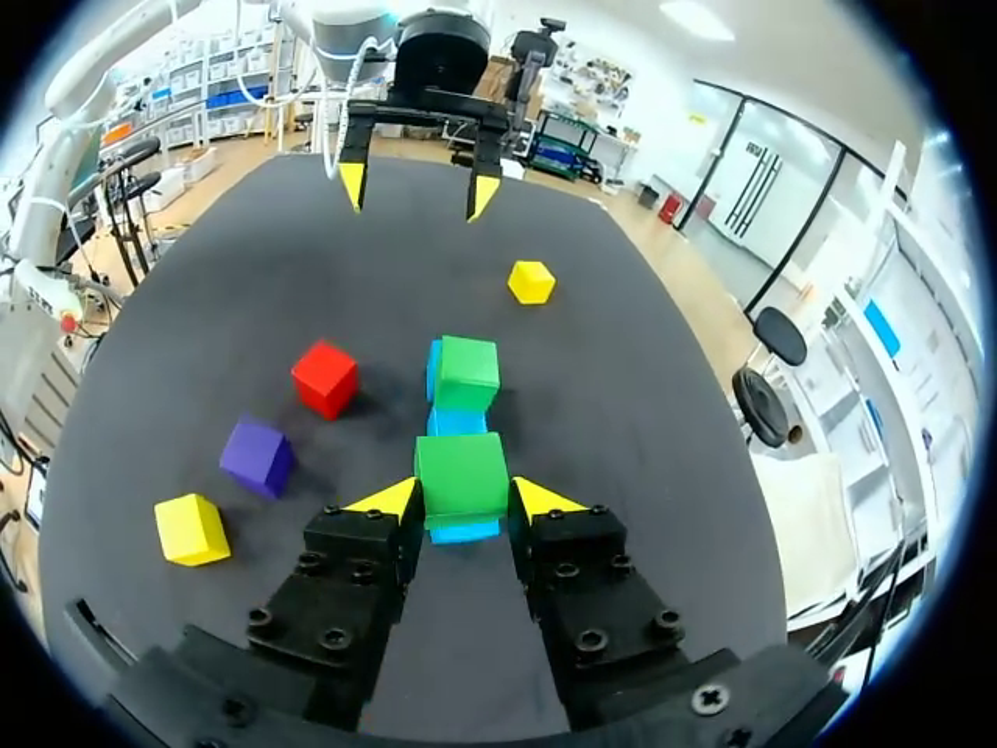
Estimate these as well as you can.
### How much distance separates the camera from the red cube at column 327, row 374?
0.177 m

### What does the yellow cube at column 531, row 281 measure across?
0.045 m

